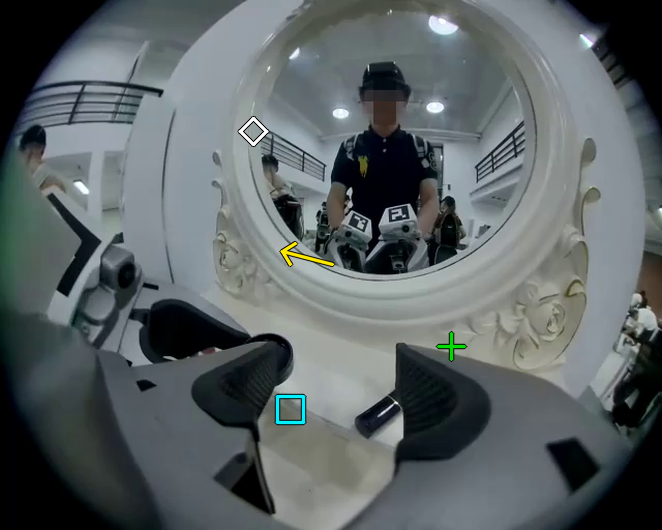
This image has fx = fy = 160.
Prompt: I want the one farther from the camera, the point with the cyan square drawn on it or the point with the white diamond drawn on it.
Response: The point with the white diamond drawn on it

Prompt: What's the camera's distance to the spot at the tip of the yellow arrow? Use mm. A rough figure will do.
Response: ~221mm

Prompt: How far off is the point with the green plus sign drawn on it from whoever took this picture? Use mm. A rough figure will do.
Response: ~154mm

